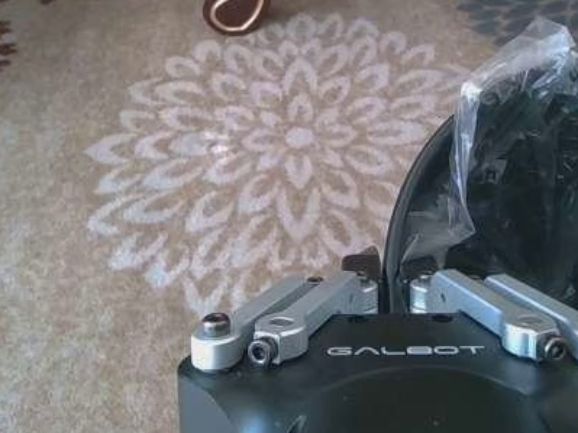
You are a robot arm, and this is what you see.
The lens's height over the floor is 48.5 centimeters.
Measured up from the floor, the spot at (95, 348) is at 0.0 centimeters.
